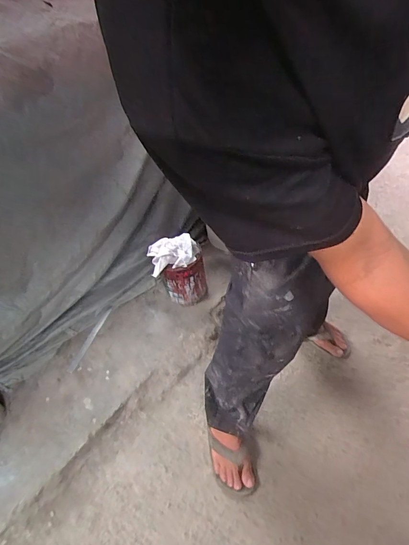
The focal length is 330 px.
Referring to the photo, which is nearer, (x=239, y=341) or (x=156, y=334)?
(x=239, y=341)

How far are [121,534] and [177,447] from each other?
0.758ft

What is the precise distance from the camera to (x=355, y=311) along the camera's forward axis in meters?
1.21

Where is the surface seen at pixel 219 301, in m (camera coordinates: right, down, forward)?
(0.055, 0.109, 1.259)

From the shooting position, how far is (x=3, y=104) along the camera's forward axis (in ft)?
2.94

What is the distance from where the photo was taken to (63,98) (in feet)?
3.29

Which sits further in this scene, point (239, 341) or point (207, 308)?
point (207, 308)

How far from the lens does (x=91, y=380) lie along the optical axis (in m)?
1.05

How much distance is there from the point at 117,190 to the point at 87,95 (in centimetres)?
30.1

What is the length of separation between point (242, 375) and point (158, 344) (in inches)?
19.13

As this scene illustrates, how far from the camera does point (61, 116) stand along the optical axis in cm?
100.5

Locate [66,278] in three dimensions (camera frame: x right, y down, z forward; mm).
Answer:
(-472, 19, 1146)

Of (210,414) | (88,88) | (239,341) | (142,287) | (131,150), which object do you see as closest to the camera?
(239,341)

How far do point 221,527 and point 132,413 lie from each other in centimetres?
37.9

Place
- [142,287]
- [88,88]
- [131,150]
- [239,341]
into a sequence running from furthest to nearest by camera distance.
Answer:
[142,287]
[131,150]
[88,88]
[239,341]

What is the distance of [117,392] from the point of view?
1031 millimetres

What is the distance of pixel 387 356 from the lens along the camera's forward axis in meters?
1.09

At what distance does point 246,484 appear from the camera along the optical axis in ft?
2.82

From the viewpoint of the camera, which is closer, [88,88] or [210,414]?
[210,414]

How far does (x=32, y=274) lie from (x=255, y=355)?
0.76 meters

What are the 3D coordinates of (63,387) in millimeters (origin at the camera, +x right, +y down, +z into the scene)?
(-433, 353, 1030)

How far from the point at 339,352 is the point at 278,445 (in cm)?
35.5

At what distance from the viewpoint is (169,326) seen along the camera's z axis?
118.7cm
